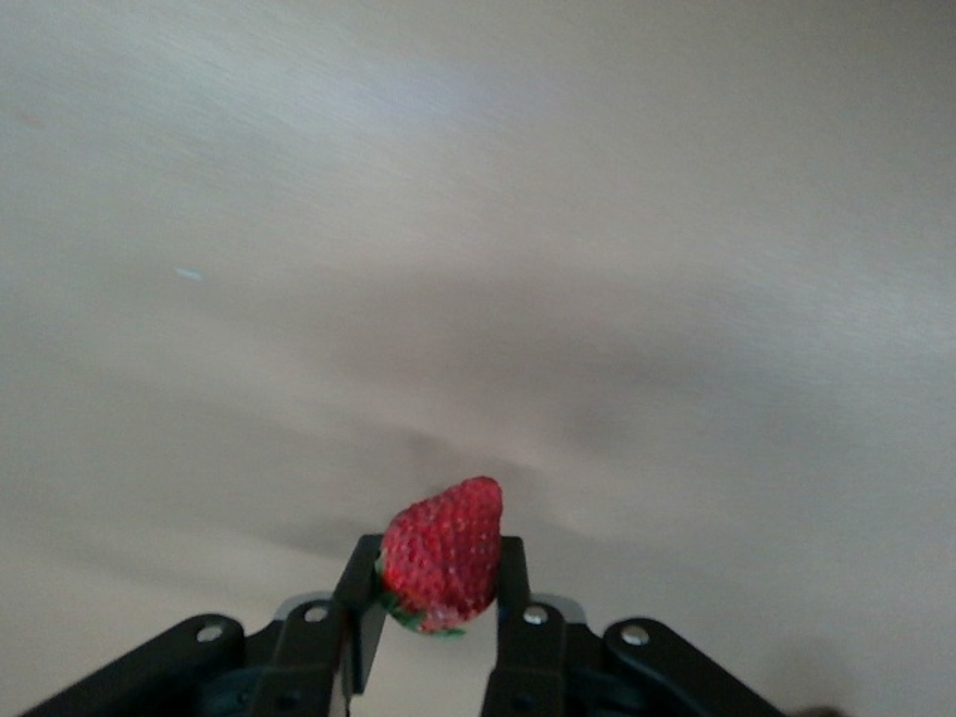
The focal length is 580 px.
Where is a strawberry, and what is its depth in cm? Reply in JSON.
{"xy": [439, 556], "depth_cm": 13.5}
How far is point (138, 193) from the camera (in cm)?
15.1
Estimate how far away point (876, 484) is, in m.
0.17
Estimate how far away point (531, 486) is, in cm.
17.2
